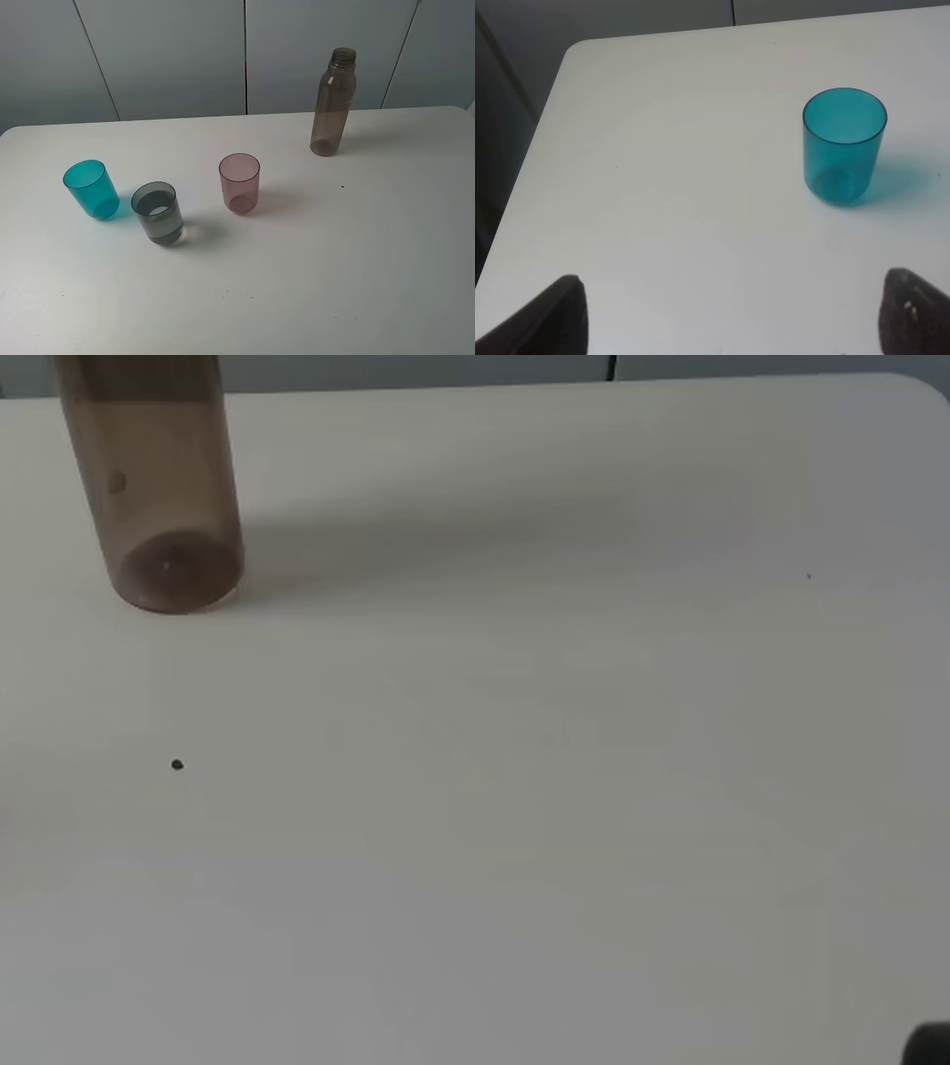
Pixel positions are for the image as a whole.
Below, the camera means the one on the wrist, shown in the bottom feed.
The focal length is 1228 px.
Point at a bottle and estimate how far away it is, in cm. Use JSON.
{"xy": [148, 446], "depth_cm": 49.6}
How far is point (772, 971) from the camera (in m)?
0.423
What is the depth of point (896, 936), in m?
0.432
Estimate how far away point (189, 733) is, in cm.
50.8
